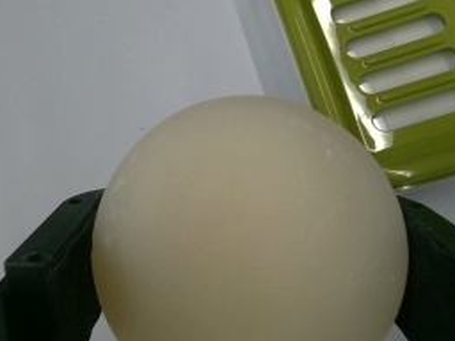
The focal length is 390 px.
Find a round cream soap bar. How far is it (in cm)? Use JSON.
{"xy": [249, 256], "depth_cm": 7.2}
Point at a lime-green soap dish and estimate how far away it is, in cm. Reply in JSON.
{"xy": [434, 52], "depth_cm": 15.7}
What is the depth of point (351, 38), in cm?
16.5
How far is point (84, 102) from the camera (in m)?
0.191
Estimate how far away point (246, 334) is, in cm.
7.2
